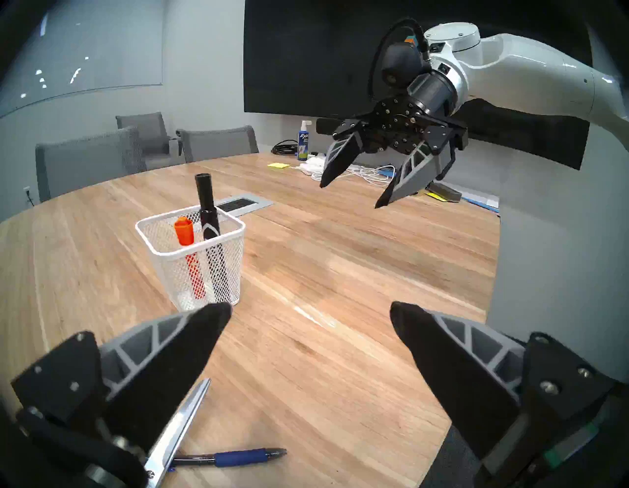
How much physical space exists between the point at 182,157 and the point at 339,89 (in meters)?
1.803

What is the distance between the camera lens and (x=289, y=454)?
165 mm

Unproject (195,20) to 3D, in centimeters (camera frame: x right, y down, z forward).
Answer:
(-94.4, -178.0, 151.1)

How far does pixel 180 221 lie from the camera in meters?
0.234

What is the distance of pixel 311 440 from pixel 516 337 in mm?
1407

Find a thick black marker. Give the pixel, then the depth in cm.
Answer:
(208, 212), 23.4 cm

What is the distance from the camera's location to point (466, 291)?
360 mm

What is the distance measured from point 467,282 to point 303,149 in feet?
3.273

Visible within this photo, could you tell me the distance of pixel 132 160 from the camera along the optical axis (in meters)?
0.882

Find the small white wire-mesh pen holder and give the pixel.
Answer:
(204, 269)

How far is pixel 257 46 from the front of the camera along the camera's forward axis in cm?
117.5

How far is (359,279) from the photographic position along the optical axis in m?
0.369

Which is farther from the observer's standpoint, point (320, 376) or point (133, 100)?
point (133, 100)

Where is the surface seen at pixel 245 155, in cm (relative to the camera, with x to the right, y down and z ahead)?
(-35.9, -46.6, 122.1)

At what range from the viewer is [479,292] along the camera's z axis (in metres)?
0.361

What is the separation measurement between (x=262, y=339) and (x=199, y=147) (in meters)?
1.094

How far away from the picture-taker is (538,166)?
0.786 meters

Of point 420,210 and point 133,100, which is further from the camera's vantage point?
point 133,100

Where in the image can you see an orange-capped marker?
[185,233]

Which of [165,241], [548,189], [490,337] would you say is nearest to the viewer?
[490,337]
